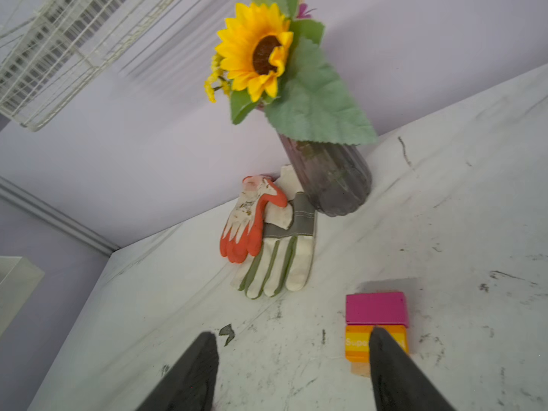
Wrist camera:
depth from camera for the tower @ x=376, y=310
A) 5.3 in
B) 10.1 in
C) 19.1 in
B) 10.1 in
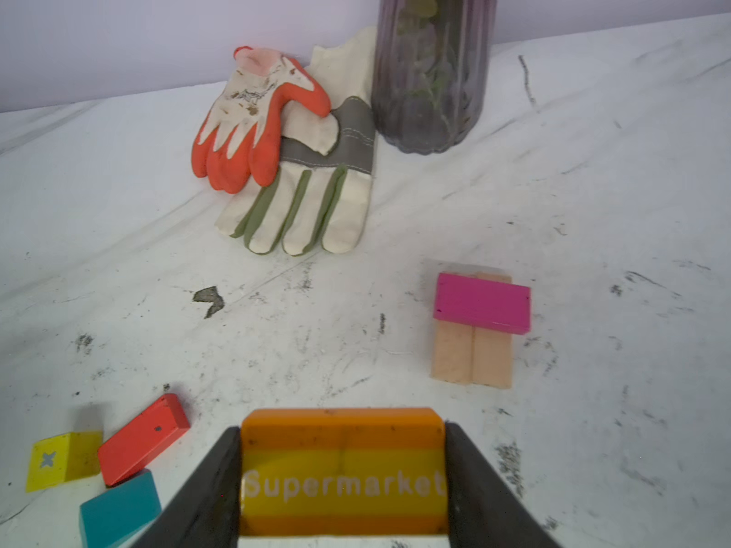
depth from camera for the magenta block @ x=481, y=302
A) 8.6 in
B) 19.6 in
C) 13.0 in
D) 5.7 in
A) 8.6 in
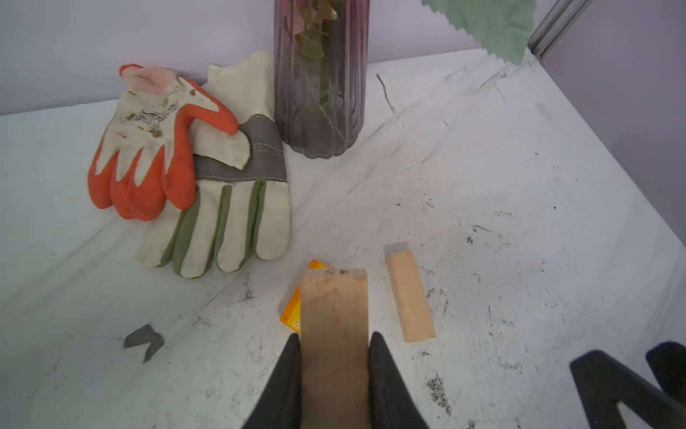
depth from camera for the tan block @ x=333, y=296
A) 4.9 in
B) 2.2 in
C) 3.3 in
C) 3.3 in
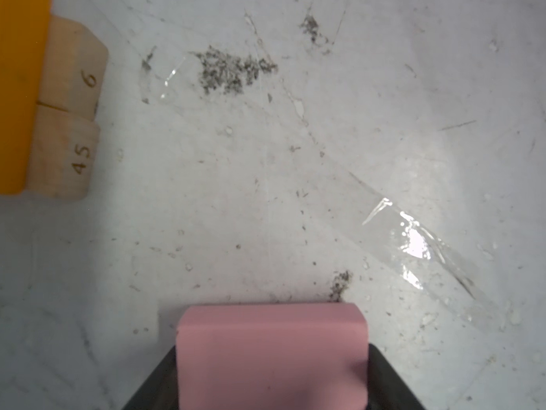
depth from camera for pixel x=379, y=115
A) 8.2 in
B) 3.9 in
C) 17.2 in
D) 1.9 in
B) 3.9 in
